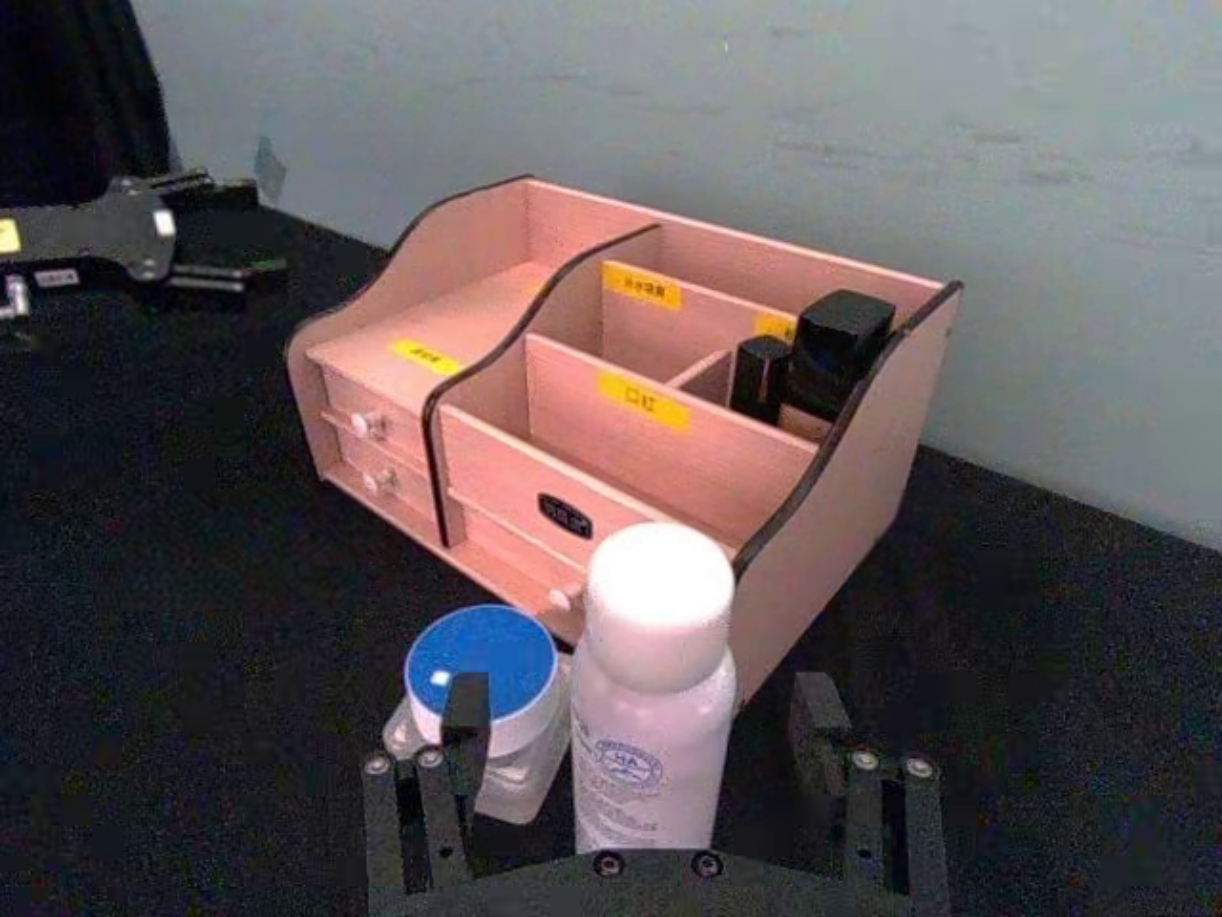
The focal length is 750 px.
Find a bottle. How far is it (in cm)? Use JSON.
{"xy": [655, 686], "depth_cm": 17.8}
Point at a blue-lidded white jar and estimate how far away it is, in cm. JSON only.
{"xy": [499, 640], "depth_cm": 27.5}
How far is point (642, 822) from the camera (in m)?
0.21
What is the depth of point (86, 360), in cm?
56.6
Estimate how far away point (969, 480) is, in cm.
44.7
